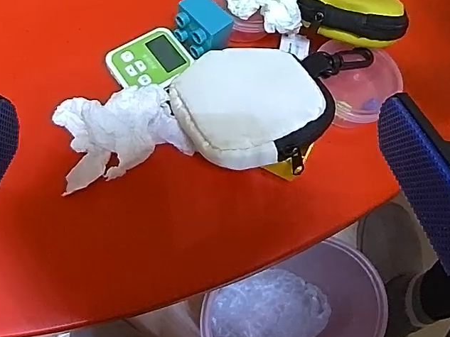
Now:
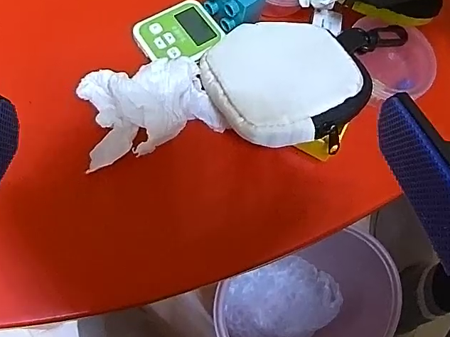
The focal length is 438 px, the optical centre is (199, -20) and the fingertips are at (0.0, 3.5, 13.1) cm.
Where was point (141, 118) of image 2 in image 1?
[112, 143]
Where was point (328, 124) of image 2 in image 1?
[291, 147]
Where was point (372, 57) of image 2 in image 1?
[337, 79]
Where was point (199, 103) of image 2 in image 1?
[169, 128]
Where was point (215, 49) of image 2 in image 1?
[184, 75]
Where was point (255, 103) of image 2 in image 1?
[220, 128]
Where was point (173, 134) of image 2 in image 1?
[143, 158]
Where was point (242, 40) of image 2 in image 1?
[209, 66]
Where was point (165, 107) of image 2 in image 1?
[134, 132]
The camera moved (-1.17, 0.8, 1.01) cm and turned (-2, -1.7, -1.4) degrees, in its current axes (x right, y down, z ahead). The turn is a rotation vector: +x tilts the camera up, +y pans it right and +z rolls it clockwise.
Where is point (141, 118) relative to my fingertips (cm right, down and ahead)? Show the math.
Match in image 1: (112, 143)
Lens distortion: too large to triangulate
Depth: about 20.2 cm
Right of the camera: about -2.8 cm
Down from the camera: about 6.6 cm
Offset = (right, down, depth) - fingertips = (-2.8, 6.6, 20.2) - (0.0, 3.5, 13.1) = (-2.8, 3.1, 7.1) cm
If I closed now, would that point be between the fingertips? no
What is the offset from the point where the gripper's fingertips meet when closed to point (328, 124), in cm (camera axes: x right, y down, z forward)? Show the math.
Match in image 1: (291, 147)
Lens distortion: too large to triangulate
Depth: about 19.1 cm
Right of the camera: about 6.0 cm
Down from the camera: about 6.7 cm
Offset = (right, down, depth) - fingertips = (6.0, 6.7, 19.1) - (0.0, 3.5, 13.1) = (6.0, 3.2, 6.0) cm
If I closed now, would that point be between the fingertips? no
